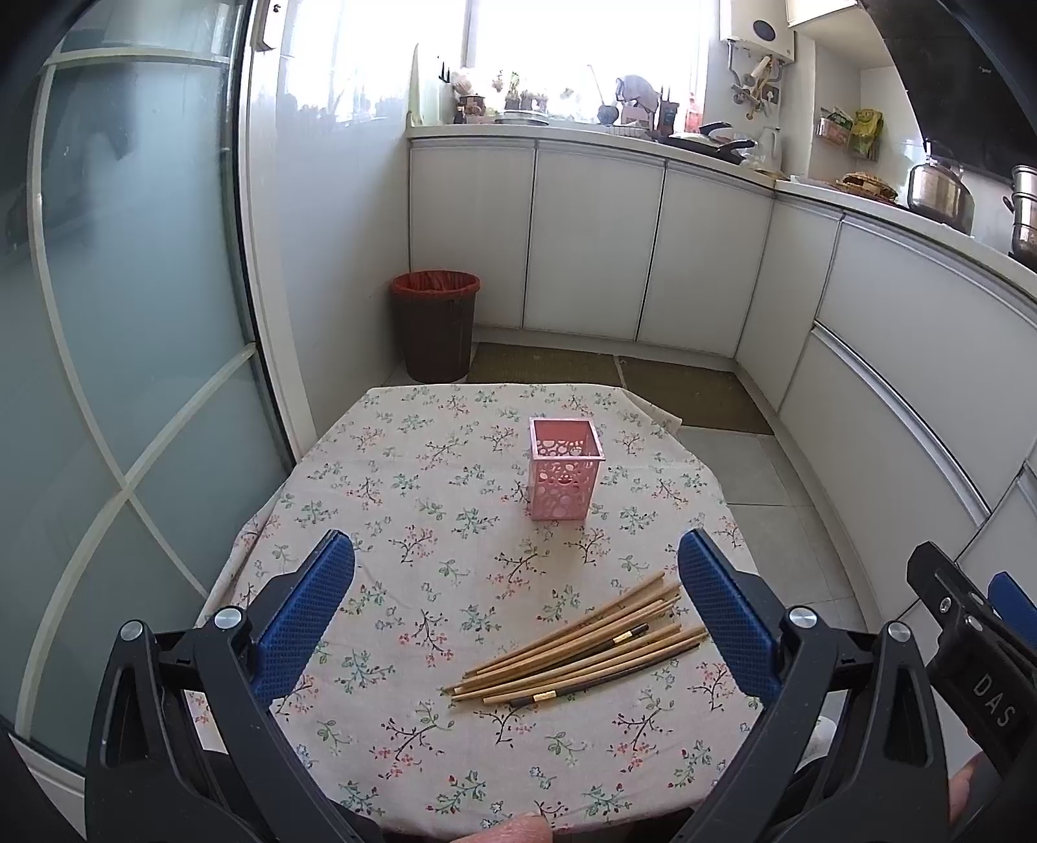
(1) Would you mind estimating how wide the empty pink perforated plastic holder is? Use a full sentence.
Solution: The empty pink perforated plastic holder is approximately 7.4 centimetres in width.
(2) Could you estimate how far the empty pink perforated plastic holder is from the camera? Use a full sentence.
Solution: From the lens, the empty pink perforated plastic holder is about 42.6 centimetres away.
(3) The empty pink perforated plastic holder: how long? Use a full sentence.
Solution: The true length of the empty pink perforated plastic holder, not its pixel size, is 12.2 centimetres.
